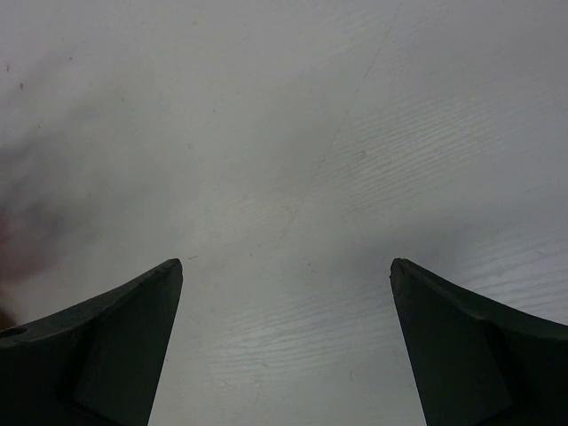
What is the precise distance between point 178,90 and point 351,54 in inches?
5.21

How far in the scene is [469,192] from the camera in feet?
0.641

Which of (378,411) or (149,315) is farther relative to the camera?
(378,411)

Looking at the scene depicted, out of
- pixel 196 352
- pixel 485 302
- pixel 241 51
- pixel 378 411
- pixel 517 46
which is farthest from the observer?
pixel 196 352

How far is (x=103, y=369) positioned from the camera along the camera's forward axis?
0.087 metres

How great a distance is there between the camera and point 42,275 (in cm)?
33.5

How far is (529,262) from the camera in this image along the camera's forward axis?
0.186m

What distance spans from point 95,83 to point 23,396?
29.9 centimetres

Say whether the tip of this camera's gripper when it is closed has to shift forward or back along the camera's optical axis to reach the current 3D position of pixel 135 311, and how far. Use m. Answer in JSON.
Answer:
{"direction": "back", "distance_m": 0.045}

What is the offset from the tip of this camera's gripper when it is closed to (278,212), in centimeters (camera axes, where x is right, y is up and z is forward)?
(-0.7, 2.2, 9.2)

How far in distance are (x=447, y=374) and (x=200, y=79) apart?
24.4 cm

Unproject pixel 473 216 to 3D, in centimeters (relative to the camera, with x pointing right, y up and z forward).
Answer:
(10.3, 0.1, 19.5)

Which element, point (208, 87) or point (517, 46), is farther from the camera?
point (208, 87)

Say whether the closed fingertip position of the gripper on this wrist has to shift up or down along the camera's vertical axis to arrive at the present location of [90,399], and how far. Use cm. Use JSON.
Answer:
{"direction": "down", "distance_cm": 2.5}

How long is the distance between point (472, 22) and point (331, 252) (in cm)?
15.4

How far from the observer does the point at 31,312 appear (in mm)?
342

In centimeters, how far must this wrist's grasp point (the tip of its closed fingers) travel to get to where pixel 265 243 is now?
9.8

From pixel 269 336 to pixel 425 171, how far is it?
15.3 centimetres

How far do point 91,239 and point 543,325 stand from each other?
1.081 ft

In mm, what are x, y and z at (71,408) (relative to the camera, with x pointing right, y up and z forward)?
(-47, -41, 74)

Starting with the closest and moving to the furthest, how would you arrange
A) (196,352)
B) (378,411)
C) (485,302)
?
(485,302)
(378,411)
(196,352)

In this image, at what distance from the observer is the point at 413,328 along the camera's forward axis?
0.404ft

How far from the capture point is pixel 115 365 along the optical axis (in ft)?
0.304

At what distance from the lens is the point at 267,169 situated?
24.2 centimetres

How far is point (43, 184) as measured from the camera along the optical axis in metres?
0.324

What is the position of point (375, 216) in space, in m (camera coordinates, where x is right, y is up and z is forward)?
(0.052, 0.001, 0.216)

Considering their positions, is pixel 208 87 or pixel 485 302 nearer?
pixel 485 302
